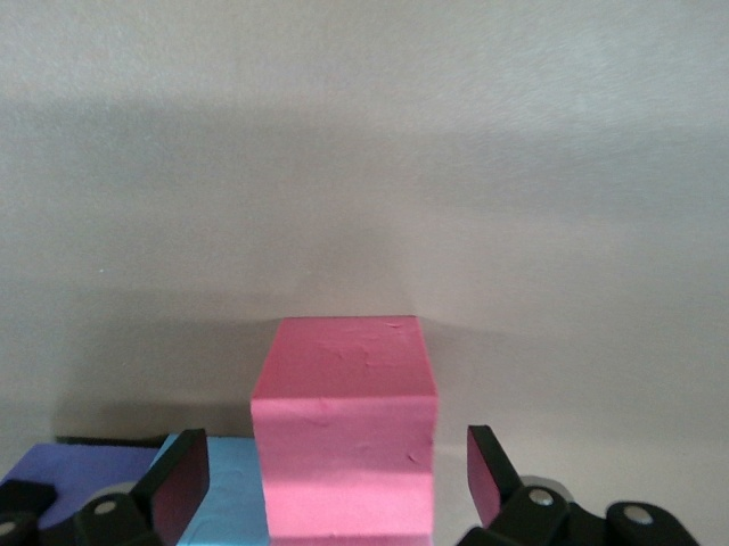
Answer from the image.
Which vertical direction in the image should the gripper move in to avoid contact with the blue block at [222, 490]?
up
Along the horizontal axis of the image, is the pink block at [343, 438] left or right of the blue block at [222, 490]?
right
